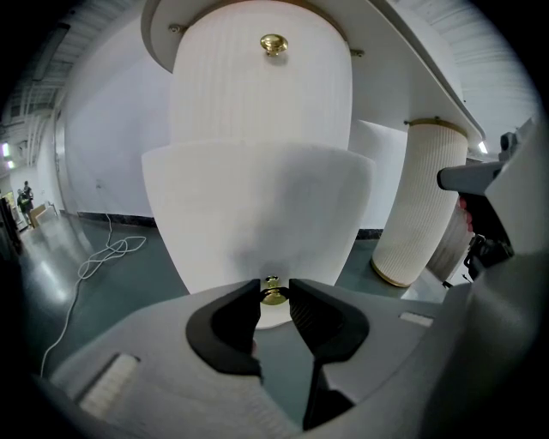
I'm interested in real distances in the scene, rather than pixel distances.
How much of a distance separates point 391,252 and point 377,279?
0.520ft

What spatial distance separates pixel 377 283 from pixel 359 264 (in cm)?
14.4

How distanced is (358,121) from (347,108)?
1.946 feet

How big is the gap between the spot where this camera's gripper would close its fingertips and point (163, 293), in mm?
593

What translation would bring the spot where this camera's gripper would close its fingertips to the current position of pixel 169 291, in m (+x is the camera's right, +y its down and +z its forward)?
(-0.435, 0.246, 0.293)

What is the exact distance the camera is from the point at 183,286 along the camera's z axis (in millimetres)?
436

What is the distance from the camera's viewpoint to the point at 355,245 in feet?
2.509

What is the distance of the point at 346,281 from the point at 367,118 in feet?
2.640

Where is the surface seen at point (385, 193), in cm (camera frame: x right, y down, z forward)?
(72.8, -16.7, 68.6)

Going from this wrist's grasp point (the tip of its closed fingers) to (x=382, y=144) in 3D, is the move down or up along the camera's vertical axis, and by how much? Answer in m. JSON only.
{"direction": "up", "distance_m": 0.485}

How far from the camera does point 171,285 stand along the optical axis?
1.404ft

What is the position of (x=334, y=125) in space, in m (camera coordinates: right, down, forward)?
(0.084, -0.131, 0.149)

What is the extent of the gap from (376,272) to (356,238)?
306mm

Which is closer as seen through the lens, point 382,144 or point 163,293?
point 163,293

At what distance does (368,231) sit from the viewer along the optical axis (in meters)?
0.807

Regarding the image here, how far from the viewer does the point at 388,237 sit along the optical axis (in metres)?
0.501

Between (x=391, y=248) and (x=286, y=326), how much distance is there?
561 mm

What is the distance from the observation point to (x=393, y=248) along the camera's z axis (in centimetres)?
46.5

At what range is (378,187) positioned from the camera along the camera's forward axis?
0.671 meters

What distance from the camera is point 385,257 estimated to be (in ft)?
1.646

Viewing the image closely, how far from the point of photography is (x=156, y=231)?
2.442 feet

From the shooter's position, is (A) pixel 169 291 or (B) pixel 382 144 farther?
(B) pixel 382 144

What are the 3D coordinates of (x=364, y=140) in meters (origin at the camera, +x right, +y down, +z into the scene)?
(0.492, -0.432, 0.561)
